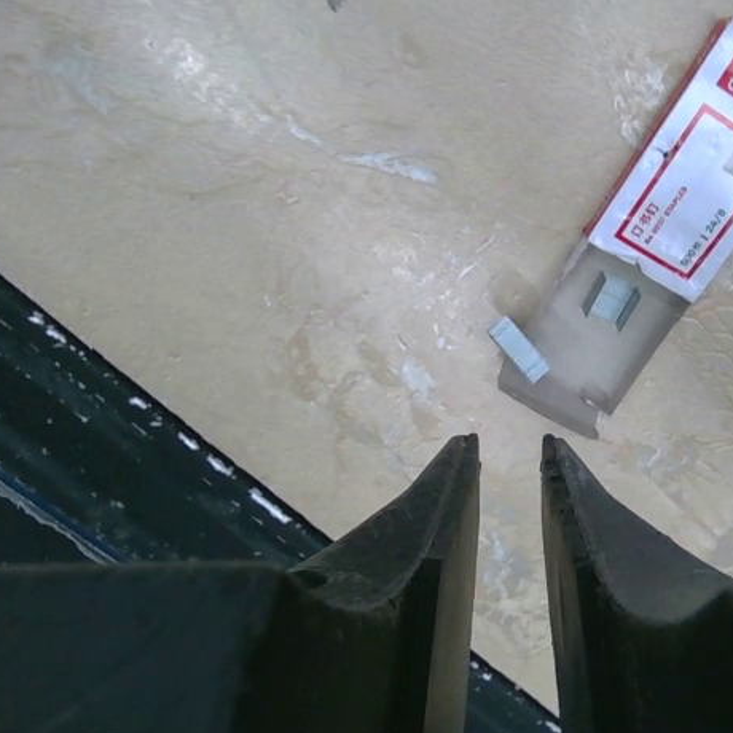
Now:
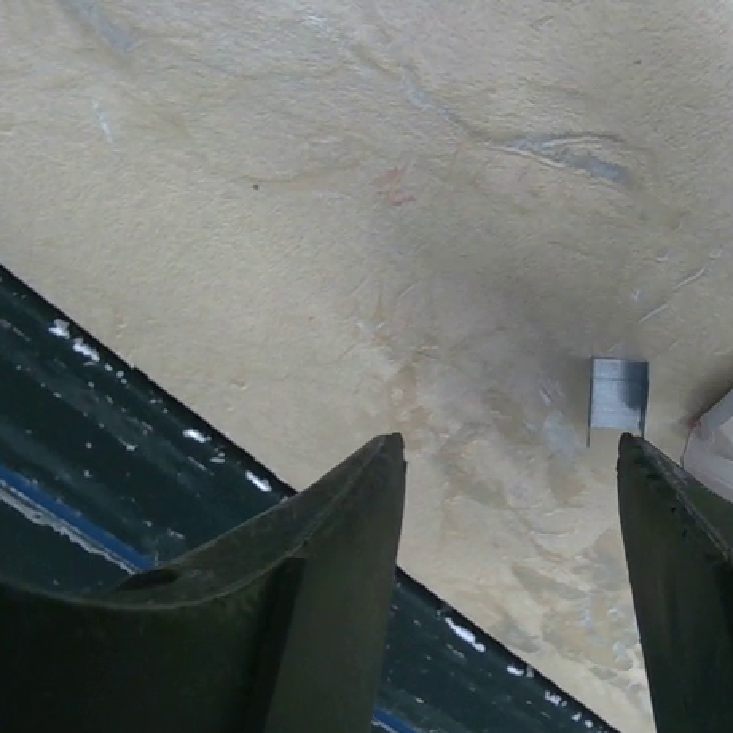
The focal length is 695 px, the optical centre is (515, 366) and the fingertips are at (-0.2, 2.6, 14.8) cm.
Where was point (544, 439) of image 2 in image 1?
[404, 380]
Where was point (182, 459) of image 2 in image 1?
[126, 427]
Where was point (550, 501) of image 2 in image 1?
[416, 436]
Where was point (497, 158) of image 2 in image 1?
[352, 170]
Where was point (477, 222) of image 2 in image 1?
[342, 214]
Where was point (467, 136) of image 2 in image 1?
[332, 156]
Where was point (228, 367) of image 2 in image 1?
[167, 342]
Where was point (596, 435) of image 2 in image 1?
[442, 373]
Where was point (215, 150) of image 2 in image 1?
[164, 174]
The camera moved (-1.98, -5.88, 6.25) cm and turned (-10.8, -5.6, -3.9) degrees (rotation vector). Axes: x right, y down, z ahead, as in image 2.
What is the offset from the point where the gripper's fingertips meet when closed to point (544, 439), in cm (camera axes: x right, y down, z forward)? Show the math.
Same point in image 1: (404, 380)
Lens distortion: small
With the camera's turn undone = (404, 380) rotated by (10.8, 5.6, 3.9) degrees = (476, 243)
Disparity in y = 243 - 439 = -196 px
Pixels from centre = 243 - 366 = -123 px
Depth = (focal length * move down - pixels from centre * move ahead) / disparity = (695 * (-5.88) - (-123) * 6.25) / (-196) = (-4086.6 - (-768.75)) / (-196) = -3317.85 / (-196) = 16.9 cm
Right of the camera = (x - centre x) * depth / focal length = (544 - 515) * 16.9 / 695 = 0.7 cm
Down from the camera = (y - centre y) * depth / focal length = (439 - 366) * 16.9 / 695 = 1.8 cm
Offset = (right, down, depth) - fingertips = (0.7, 1.8, 16.9) - (-0.2, 2.6, 14.8) = (0.9, -0.8, 2.1) cm
Would the fingertips close on that exact spot? no
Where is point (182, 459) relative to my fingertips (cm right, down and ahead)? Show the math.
Same point in image 1: (126, 427)
Lens distortion: small
With the camera's turn undone = (126, 427) rotated by (10.8, 5.6, 3.9) degrees = (211, 273)
Disparity in y = 273 - 459 = -186 px
Pixels from centre = 273 - 366 = -93 px
Depth = (focal length * move down - pixels from centre * move ahead) / disparity = (695 * (-5.88) - (-93) * 6.25) / (-186) = (-4086.6 - (-581.25)) / (-186) = -3505.35 / (-186) = 18.8 cm
Right of the camera = (x - centre x) * depth / focal length = (182 - 515) * 18.8 / 695 = -9.0 cm
Down from the camera = (y - centre y) * depth / focal length = (459 - 366) * 18.8 / 695 = 2.5 cm
Offset = (right, down, depth) - fingertips = (-9.0, 2.5, 18.8) - (-0.2, 2.6, 14.8) = (-8.8, -0.1, 4.0) cm
Would the fingertips close on that exact spot? no
